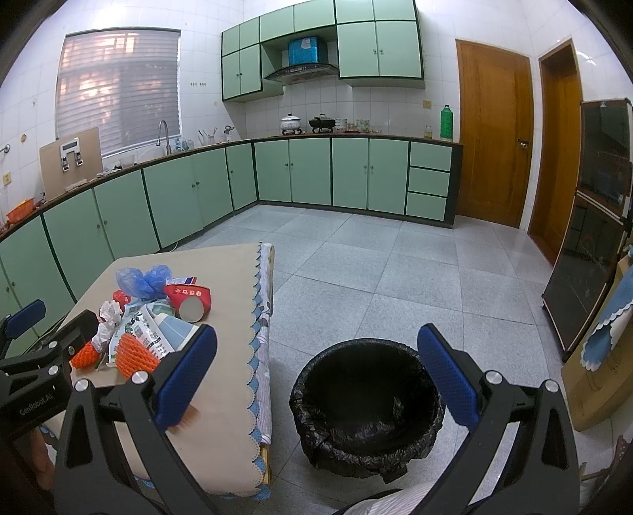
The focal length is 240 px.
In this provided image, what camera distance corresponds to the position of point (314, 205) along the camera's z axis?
2.403 meters

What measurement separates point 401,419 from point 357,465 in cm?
25.4

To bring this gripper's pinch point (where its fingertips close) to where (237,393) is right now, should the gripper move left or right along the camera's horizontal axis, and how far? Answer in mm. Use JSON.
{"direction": "left", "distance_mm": 102}

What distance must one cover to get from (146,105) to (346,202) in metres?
2.215

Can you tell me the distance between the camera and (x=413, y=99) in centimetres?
189.6

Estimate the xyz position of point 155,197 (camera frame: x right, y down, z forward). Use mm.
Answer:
(-1233, -465, 1496)

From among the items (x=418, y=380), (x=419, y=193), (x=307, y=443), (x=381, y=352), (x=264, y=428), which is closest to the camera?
(x=264, y=428)

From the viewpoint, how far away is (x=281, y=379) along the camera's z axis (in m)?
0.783

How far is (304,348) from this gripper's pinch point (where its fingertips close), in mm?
850

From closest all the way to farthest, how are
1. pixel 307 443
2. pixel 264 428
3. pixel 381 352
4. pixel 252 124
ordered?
pixel 264 428 < pixel 307 443 < pixel 381 352 < pixel 252 124

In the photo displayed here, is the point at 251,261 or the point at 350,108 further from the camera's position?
the point at 350,108

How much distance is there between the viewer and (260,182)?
8.355ft

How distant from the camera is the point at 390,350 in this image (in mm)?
556

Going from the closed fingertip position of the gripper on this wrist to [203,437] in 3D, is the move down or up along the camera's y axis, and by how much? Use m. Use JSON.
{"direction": "down", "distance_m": 0.170}

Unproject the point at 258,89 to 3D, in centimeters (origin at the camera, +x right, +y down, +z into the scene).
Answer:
(-64.1, -181.9, 208.4)

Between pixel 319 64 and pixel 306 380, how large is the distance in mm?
2401

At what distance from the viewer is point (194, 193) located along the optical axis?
1.832 m

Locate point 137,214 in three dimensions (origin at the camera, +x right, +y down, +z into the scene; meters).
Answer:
(-1.317, -0.328, 1.380)

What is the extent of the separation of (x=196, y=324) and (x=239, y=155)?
7.420 feet

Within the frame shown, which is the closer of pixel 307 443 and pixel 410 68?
pixel 307 443

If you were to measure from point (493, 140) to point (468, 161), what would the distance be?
0.377 m

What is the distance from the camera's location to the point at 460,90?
1.629 meters

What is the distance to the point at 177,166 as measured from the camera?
159.8 cm

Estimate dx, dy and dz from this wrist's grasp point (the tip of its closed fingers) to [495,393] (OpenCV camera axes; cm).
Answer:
(5.8, 0.8, -7.4)

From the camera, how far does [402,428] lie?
19.38 inches

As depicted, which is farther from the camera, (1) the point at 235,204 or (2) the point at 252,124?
(2) the point at 252,124

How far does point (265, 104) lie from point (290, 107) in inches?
14.84
